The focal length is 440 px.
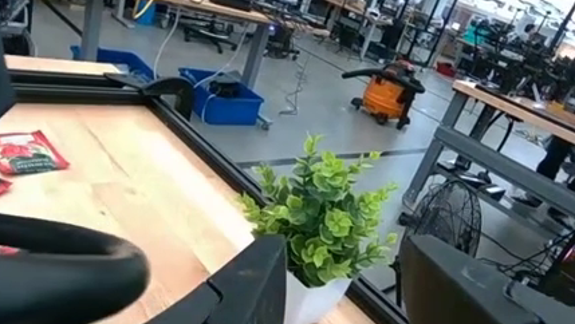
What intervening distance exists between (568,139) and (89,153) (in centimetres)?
221.3

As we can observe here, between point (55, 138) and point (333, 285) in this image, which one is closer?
point (333, 285)

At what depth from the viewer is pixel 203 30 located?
395.9 cm

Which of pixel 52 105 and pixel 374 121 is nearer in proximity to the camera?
pixel 52 105

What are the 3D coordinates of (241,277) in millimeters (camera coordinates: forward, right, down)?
(75, -8, 20)

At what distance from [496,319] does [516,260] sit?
2.531 metres

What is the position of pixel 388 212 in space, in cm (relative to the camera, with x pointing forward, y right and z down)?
(242.0, 57.5, 28.6)

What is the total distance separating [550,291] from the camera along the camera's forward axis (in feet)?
6.275

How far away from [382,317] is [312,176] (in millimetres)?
172

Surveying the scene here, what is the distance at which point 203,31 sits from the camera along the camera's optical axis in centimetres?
393.1

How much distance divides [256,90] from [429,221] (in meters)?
2.018

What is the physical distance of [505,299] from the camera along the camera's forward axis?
6.6 centimetres

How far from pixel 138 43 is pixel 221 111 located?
123.1 centimetres

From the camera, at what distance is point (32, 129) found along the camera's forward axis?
52.9cm

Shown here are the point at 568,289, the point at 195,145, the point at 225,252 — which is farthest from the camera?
the point at 568,289

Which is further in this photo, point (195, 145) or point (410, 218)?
point (410, 218)

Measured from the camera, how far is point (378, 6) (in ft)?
15.167

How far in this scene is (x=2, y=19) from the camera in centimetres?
182.3

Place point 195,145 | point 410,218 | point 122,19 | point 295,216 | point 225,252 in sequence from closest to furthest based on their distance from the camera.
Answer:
point 295,216
point 225,252
point 195,145
point 410,218
point 122,19

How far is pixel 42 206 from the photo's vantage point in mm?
412

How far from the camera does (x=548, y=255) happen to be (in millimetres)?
2111

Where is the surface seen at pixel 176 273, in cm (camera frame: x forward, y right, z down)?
(39.0, -10.0, 10.2)

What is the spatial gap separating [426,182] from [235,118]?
1279 millimetres
